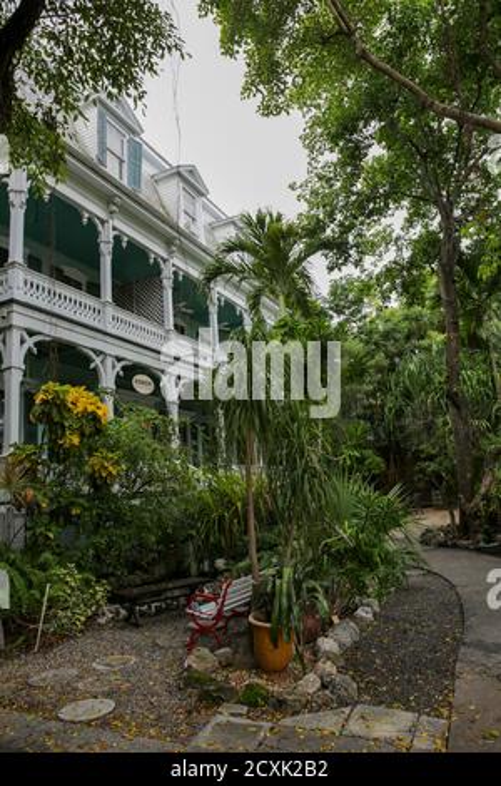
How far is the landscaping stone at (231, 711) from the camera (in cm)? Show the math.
Edges: (218, 710), (247, 711)
True size ≈ 20.9 cm
Size in pixels = sqrt((247 - 218)^2 + (711 - 710)^2) = 29 px
Focal length ≈ 540 px
Distance from the camera = focal length * true size / size in pixels = 540 * 20.9 / 29 = 389.2 cm
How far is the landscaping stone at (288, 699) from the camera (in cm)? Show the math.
Edges: (268, 700), (309, 700)
True size ≈ 29.4 cm
Size in pixels = 309 - 268 = 41 px
Distance from the camera = focal length * true size / size in pixels = 540 * 29.4 / 41 = 387.2 cm
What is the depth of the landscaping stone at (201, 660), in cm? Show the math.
Edges: (183, 664), (218, 664)
True size ≈ 31.2 cm
Size in pixels = 218 - 183 = 35 px
Distance from the camera = focal length * true size / size in pixels = 540 * 31.2 / 35 = 481.4 cm
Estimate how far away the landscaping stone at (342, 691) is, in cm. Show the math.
Edges: (341, 673), (341, 706)
True size ≈ 24.6 cm
Size in pixels = 706 - 673 = 33 px
Distance from the camera = focal length * true size / size in pixels = 540 * 24.6 / 33 = 402.5 cm
